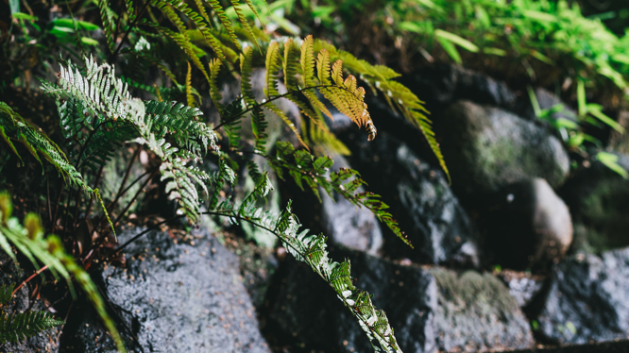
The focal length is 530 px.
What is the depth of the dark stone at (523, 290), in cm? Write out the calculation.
Edge pixels: (497, 276), (544, 276)
Physical size: about 28.7 cm
Size in pixels = 544 - 497 = 47 px
Distance from the camera = focal length * physical size / size in pixels = 530 * 28.7 / 47 = 323.6 cm
